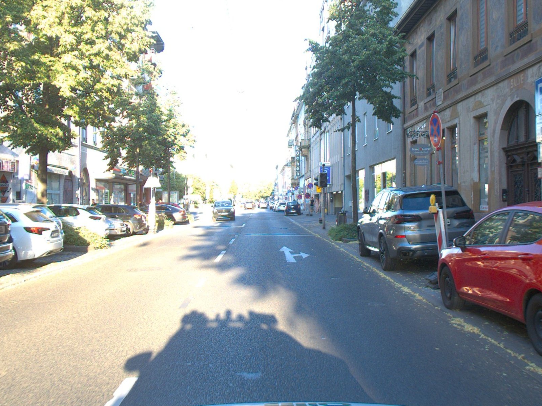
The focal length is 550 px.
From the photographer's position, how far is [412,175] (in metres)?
24.9

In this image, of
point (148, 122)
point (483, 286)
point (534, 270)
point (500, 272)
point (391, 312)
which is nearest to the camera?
point (534, 270)

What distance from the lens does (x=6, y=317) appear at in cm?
760

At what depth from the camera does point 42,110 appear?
17.0 m

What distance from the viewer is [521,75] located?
1436 cm

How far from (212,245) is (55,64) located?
26.1 feet

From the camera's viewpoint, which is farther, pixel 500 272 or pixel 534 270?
pixel 500 272

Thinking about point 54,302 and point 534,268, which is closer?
point 534,268

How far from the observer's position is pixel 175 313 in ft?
24.5

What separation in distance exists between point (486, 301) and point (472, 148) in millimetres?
11950

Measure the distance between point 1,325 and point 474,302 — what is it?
649 cm

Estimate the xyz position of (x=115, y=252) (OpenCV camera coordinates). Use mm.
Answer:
(-4976, 1515, 17599)

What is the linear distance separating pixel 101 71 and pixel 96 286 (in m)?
10.8

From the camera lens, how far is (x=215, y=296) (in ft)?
28.7

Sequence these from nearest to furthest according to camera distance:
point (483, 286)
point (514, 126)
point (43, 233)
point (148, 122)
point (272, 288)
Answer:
point (483, 286) < point (272, 288) < point (43, 233) < point (514, 126) < point (148, 122)

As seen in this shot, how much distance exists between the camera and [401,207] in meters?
11.6

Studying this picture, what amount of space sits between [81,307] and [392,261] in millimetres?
6506

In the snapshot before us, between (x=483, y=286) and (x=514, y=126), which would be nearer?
(x=483, y=286)

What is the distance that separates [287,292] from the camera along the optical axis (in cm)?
911

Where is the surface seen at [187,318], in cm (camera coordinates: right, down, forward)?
(-109, 144, 717)

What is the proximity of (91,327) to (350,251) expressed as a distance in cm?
1063

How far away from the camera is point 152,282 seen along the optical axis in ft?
34.4

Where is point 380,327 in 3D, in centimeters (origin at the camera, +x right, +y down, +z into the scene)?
(134, 146, 672)
